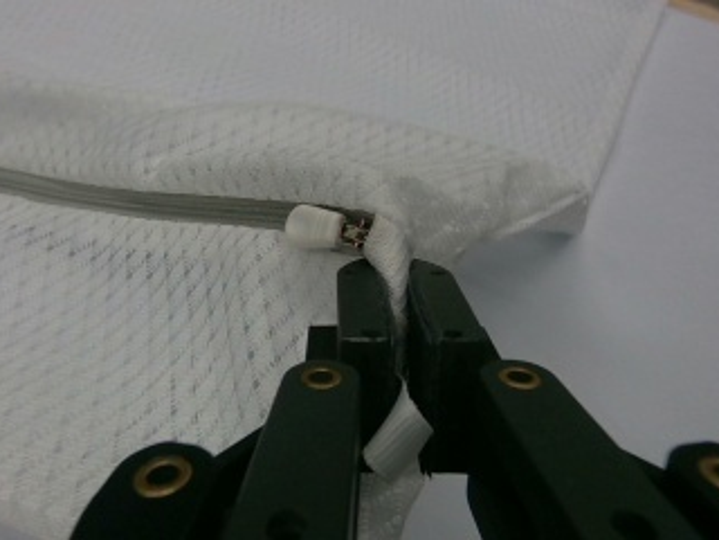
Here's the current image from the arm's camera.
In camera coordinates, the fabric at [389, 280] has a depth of 10.0 centimetres.
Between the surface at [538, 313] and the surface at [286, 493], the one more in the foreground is the surface at [286, 493].
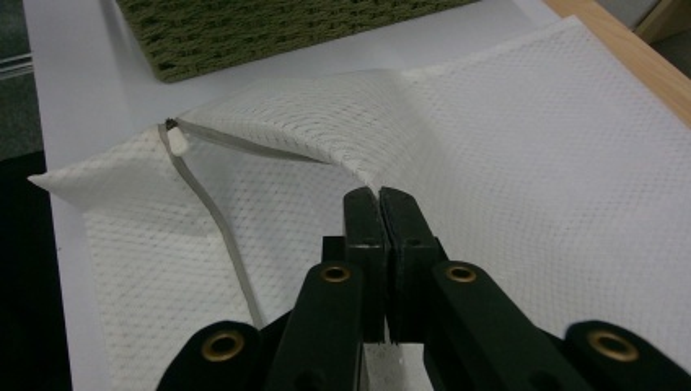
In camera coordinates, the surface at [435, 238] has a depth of 8.3 centimetres.
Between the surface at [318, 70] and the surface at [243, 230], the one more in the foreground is the surface at [243, 230].
